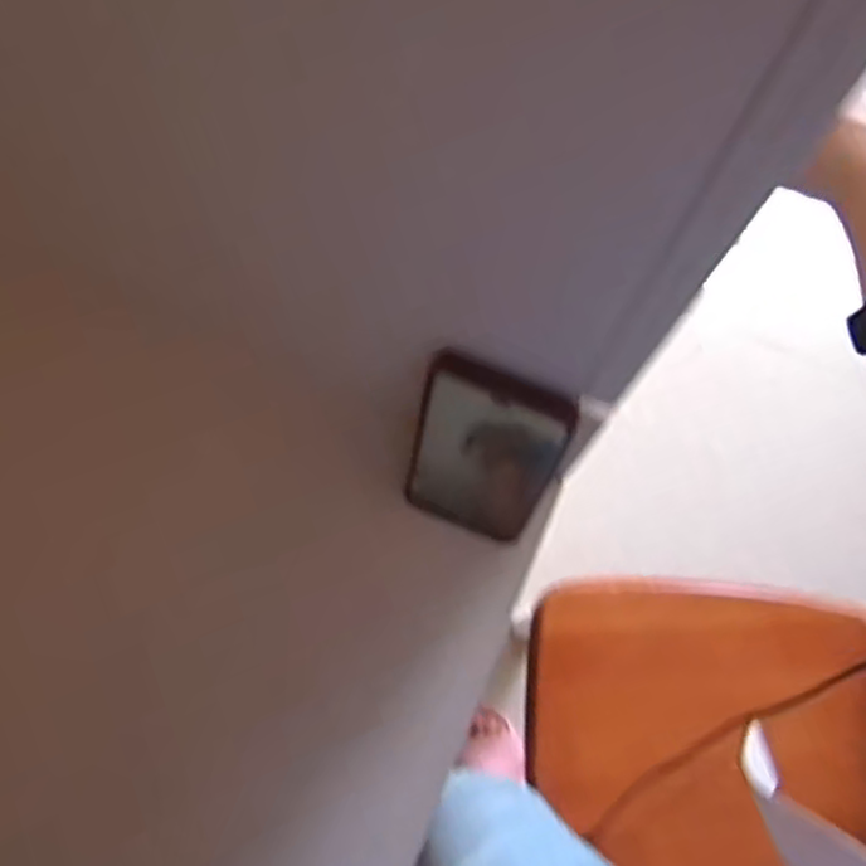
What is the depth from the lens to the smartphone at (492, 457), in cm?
50.3
